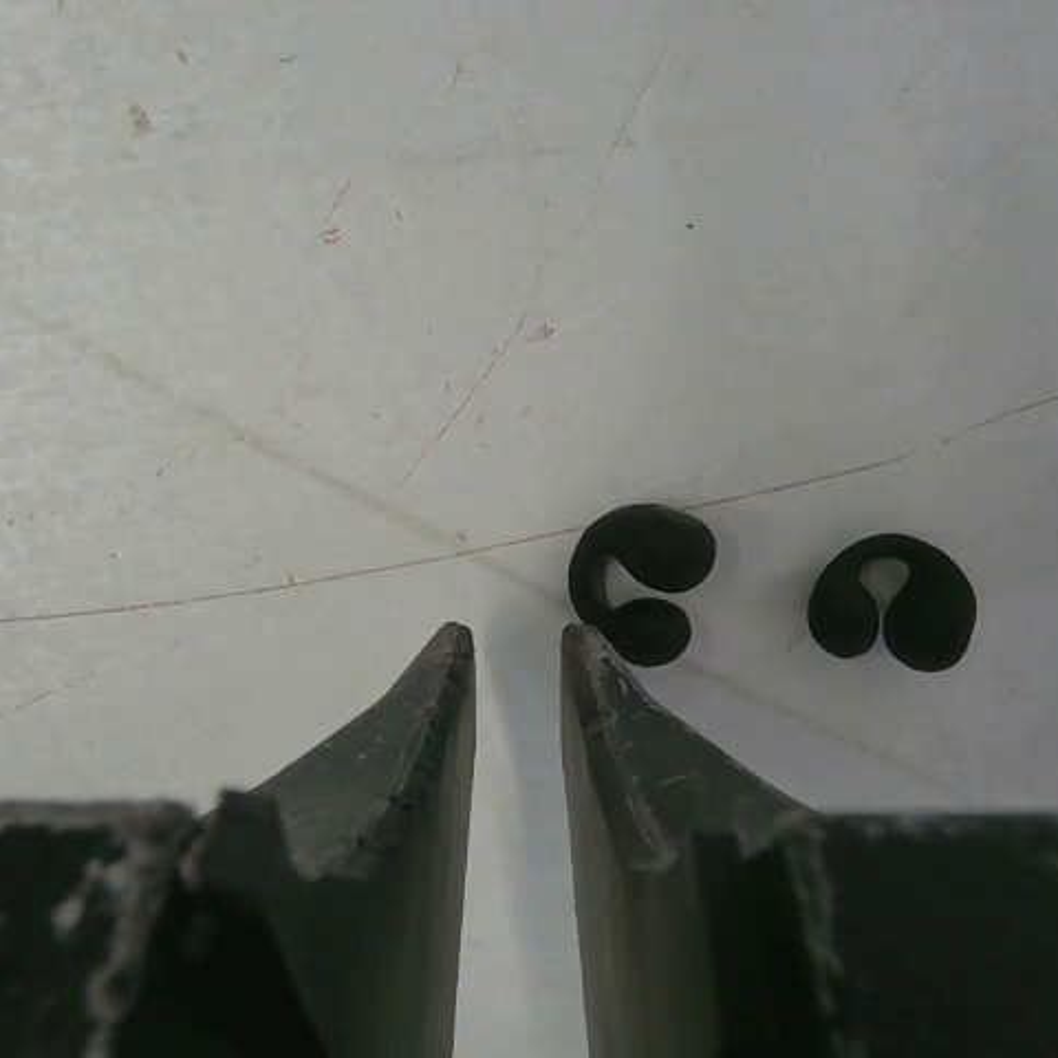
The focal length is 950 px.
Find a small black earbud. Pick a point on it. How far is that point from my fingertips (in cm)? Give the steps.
Where the fingertips would meet: pixel (512, 645), depth ≈ 14.9 cm
Small black earbud: pixel (933, 605), depth ≈ 16.0 cm
Forward = object depth - fingertip depth = 16.0 - 14.9 = 1.1 cm
Right of the fingertips ≈ 7.1 cm
Down from the fingertips ≈ -0.5 cm
Distance = √(forward² + right² + down²) = √(1.1² + 7.1² + (-0.5)²) = 7.2 cm
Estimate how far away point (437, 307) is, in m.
0.153
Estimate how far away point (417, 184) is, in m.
0.149
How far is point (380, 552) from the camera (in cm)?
15.9
